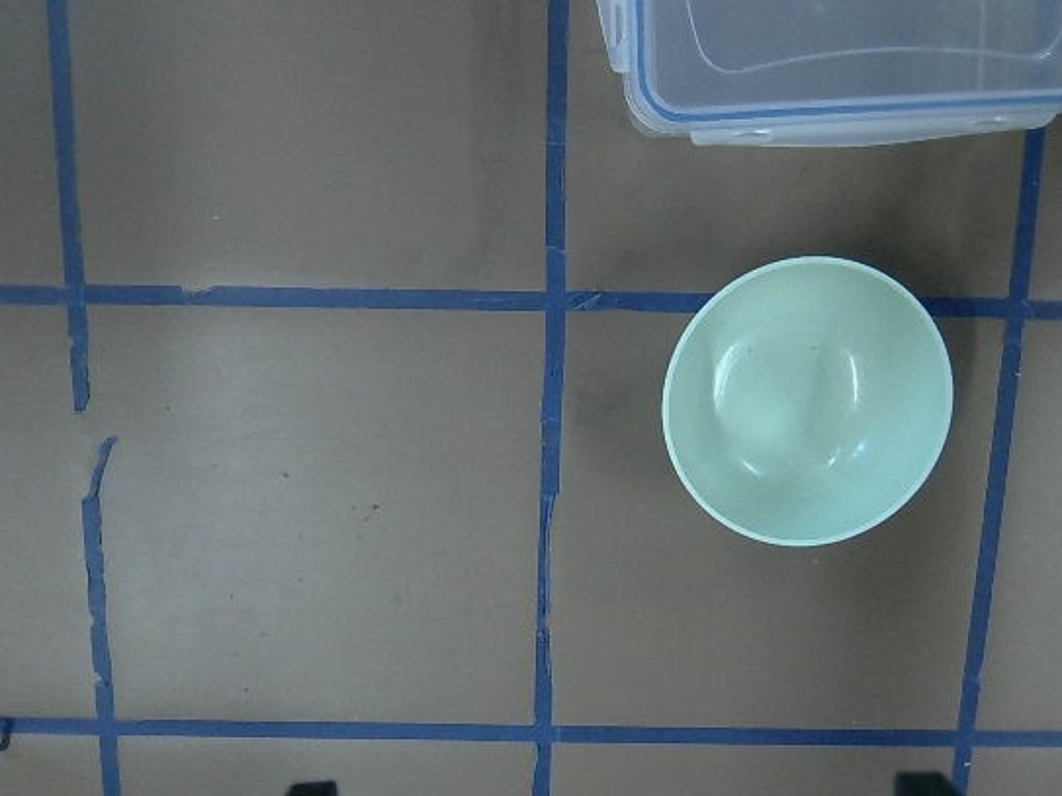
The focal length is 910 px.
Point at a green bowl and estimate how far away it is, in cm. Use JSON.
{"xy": [808, 401], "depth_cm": 47.3}
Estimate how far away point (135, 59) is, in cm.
44.3
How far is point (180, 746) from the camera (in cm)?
51.3
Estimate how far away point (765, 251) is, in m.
0.462
